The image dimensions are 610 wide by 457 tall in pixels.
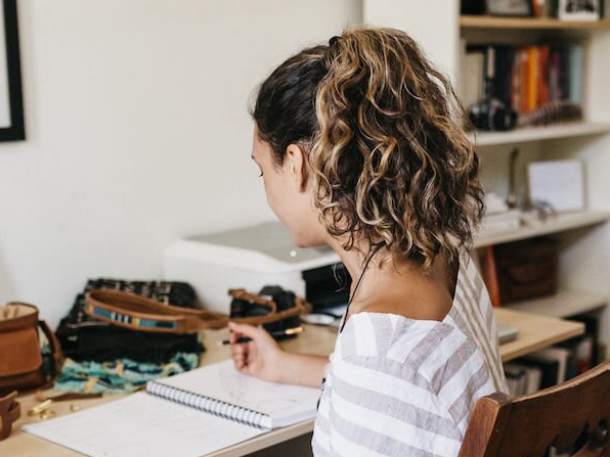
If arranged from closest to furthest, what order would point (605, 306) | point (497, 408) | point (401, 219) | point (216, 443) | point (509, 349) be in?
point (497, 408), point (401, 219), point (216, 443), point (509, 349), point (605, 306)

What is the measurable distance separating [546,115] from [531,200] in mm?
258

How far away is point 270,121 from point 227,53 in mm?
1223

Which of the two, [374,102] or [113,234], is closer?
[374,102]

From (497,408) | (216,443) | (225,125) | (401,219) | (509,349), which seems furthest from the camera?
(225,125)

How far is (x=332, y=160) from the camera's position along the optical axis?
54.5 inches

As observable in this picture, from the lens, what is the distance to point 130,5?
97.3 inches

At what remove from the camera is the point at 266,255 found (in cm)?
240

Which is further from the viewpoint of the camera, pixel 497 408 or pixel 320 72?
pixel 320 72

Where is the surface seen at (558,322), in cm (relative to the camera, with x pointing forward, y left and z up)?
(247, -56, -21)

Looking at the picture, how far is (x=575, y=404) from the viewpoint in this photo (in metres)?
1.29

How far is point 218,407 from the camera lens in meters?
1.84

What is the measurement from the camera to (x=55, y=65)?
7.73ft

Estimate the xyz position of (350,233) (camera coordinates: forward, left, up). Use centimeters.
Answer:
(143, -6, -1)

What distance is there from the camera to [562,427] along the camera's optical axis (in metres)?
1.29

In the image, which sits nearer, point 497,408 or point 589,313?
point 497,408

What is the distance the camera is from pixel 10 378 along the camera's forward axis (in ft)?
6.33

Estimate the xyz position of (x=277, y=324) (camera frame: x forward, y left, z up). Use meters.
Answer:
(2.26, 0.06, -0.20)

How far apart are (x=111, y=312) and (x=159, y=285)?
0.22 meters

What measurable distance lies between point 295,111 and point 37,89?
1037mm

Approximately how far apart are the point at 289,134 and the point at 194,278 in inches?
43.7

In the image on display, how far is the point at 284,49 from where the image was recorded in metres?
2.82

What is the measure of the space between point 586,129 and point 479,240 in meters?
0.55
